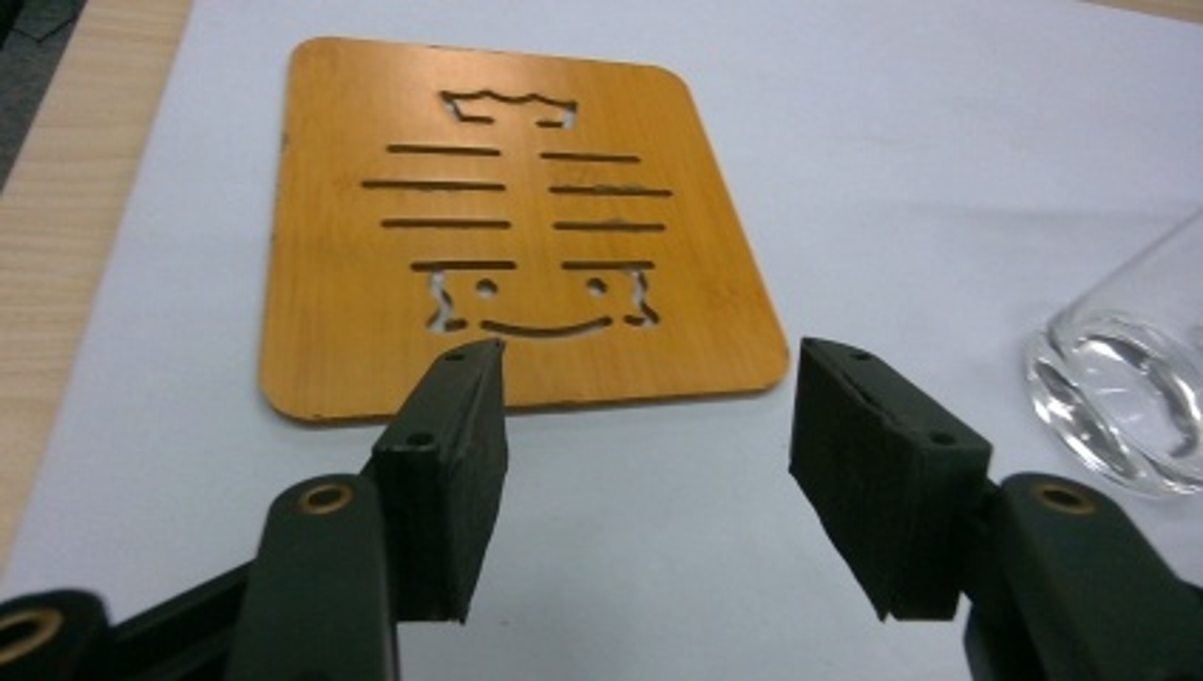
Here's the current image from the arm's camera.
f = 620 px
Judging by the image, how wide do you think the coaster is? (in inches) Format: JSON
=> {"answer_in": 5.4}
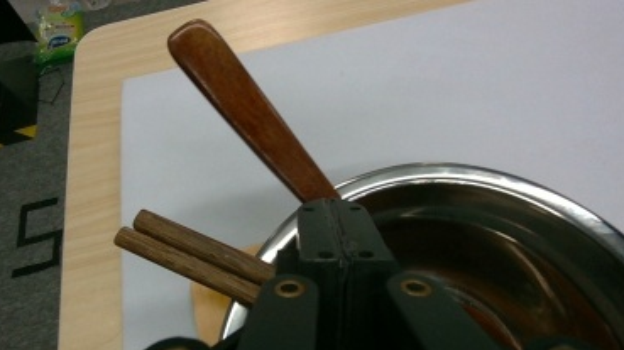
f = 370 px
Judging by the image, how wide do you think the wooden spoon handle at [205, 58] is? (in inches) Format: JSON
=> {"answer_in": 0.6}
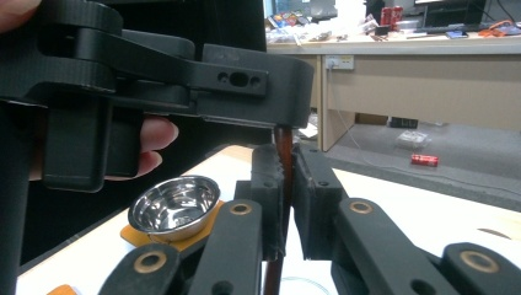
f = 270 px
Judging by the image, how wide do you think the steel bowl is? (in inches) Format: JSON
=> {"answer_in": 5.0}
